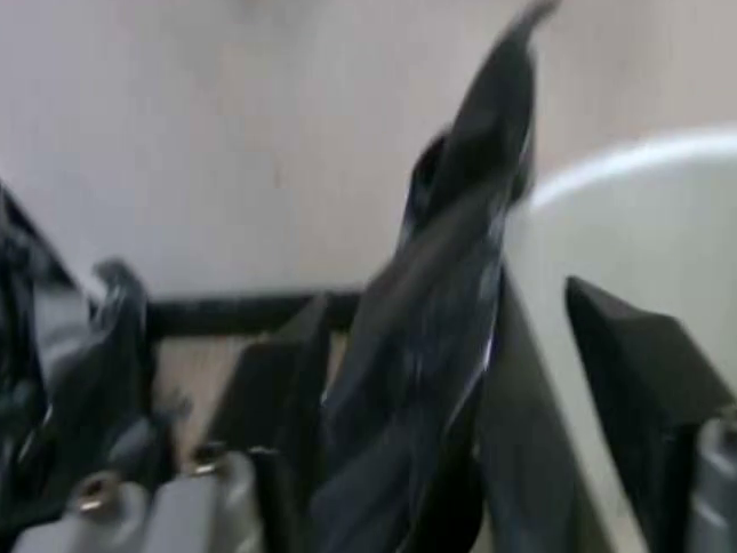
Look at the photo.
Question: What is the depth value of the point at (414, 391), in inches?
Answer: 4.5 in

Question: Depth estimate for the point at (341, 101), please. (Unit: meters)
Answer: 0.442 m

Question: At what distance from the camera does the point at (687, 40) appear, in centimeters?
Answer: 32.9 cm

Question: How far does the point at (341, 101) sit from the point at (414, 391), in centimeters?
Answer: 35.2 cm

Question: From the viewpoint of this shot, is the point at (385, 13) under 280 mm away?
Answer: nope

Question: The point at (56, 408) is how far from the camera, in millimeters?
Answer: 644 mm

